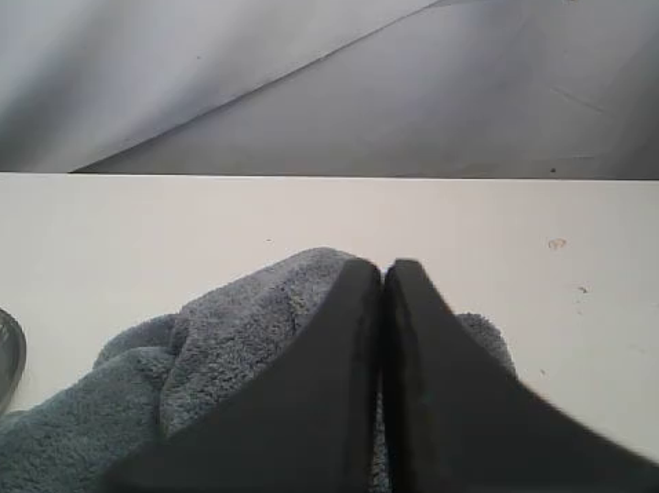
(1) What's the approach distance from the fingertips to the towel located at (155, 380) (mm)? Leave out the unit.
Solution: 187
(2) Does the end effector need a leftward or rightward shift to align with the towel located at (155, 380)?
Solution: left
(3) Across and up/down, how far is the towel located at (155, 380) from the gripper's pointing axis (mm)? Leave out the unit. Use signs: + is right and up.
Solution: [-110, -156]
